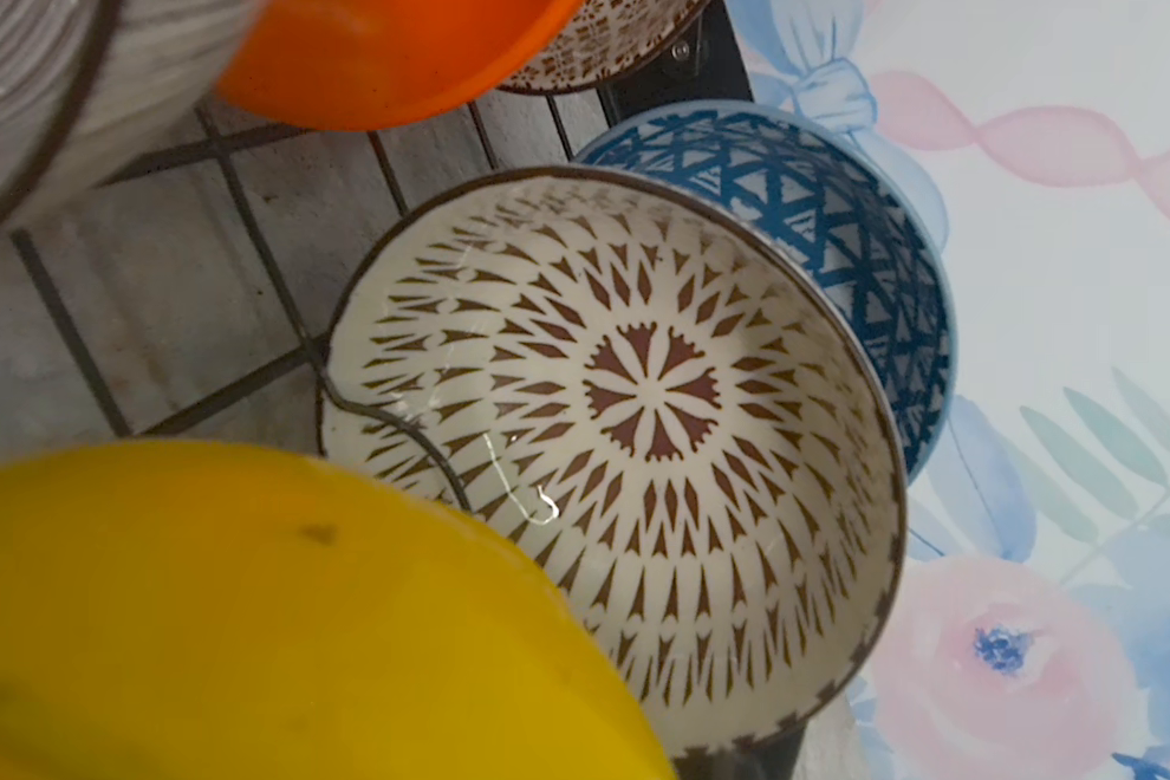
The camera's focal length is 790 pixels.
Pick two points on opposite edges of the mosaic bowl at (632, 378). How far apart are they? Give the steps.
True span: about 10.6 cm
Opposite edges: (444, 195), (865, 654)
Apparent span = sqrt((865 - 444)^2 + (654 - 195)^2) = 623 px
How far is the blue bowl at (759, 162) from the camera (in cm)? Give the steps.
True span: about 9.2 cm
Opposite edges: (665, 106), (952, 379)
Apparent span = sqrt((952 - 665)^2 + (379 - 106)^2) = 396 px
Depth = focal length * true span / apparent span = 790 * 9.2 / 396 = 18.4 cm
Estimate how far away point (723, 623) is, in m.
0.175
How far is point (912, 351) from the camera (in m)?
0.202
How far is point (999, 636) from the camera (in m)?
0.375
